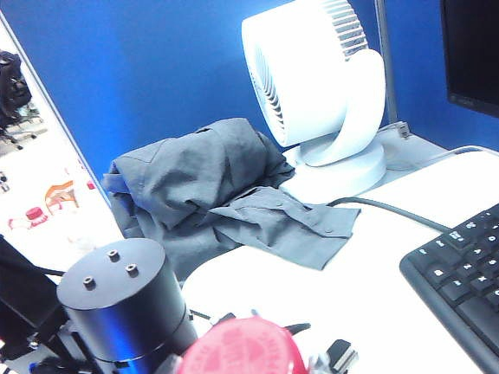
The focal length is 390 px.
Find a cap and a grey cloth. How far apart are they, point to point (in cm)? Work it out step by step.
Cap: pixel (243, 368), depth ≈ 8.8 cm
Grey cloth: pixel (217, 191), depth ≈ 52.6 cm
Gap in the image plane ≈ 9.6 cm
Depth gap = 52.6 − 8.8 = 43.8 cm
Distance = √(gap in the image plane² + depth gap²) = √(9.6² + 43.8²) = 44.8 cm
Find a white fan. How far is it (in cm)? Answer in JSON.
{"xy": [320, 96], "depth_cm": 51.9}
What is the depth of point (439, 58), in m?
0.576
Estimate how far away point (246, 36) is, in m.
0.554
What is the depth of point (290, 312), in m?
0.401
